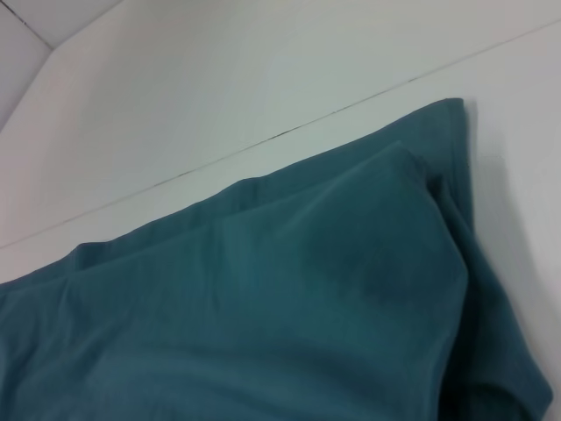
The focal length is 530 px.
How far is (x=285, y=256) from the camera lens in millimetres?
343

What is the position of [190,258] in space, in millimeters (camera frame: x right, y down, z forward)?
(-72, 34, 401)

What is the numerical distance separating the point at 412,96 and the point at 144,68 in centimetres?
48.6

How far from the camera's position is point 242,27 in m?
0.634

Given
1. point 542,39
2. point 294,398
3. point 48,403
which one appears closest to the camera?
point 294,398

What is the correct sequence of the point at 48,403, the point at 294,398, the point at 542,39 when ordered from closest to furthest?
the point at 294,398 < the point at 542,39 < the point at 48,403

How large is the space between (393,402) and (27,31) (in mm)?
1126

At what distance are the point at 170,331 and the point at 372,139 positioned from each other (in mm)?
190

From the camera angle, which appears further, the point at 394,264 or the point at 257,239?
the point at 257,239

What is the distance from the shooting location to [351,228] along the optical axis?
1.048 feet

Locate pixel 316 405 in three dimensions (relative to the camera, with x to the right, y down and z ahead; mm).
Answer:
(15, 95, 264)

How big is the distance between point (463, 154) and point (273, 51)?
0.295 metres

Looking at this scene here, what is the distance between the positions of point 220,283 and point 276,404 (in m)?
0.108

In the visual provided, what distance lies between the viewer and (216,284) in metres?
0.366

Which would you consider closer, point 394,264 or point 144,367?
point 394,264

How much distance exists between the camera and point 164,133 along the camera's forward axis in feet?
1.914

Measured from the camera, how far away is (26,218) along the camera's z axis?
0.669 meters

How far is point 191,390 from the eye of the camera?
31.9 cm

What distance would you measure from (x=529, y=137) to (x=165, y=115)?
424mm

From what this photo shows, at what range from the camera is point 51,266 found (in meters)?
0.536

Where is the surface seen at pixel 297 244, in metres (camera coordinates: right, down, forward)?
(0.008, 0.020, 0.343)

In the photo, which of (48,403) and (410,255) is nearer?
(410,255)

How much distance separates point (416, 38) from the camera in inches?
16.32
